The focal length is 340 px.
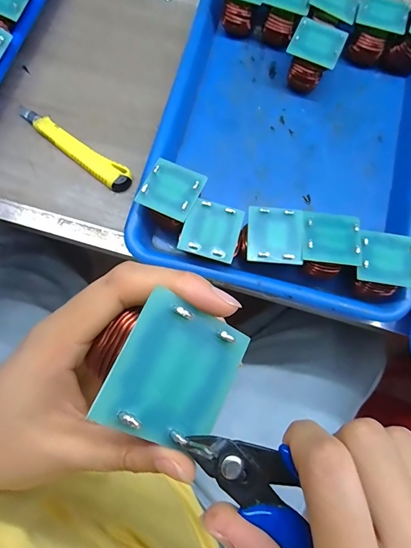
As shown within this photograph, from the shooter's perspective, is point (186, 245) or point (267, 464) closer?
point (267, 464)

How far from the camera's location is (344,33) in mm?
326

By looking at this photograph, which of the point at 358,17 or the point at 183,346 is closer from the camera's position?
the point at 183,346

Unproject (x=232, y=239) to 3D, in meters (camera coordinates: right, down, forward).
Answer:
(0.021, -0.028, 0.277)

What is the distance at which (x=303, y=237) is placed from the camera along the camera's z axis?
27.6 cm

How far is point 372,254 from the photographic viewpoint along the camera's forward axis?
0.900ft

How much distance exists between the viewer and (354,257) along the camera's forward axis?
0.894 ft

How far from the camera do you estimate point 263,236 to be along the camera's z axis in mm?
277

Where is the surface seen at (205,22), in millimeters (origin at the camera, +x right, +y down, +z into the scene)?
(0, -260, 353)

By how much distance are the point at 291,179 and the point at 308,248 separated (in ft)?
0.327

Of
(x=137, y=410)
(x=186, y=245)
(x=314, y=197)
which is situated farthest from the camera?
(x=314, y=197)

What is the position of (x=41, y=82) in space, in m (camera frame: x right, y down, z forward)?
(-0.175, -0.204, 0.363)

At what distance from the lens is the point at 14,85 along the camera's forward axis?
361 millimetres

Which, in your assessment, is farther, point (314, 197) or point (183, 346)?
point (314, 197)

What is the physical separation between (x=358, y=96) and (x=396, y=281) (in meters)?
0.220

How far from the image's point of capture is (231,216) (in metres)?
0.283

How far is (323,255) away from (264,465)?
0.188m

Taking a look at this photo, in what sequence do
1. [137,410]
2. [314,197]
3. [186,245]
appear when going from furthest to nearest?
[314,197], [186,245], [137,410]

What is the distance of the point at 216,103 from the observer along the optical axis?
35.5 cm

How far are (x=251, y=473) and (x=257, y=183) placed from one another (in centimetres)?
27.3

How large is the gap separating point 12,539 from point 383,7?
52.0cm

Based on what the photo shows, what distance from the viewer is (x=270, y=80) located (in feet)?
1.207

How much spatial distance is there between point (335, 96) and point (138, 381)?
377mm
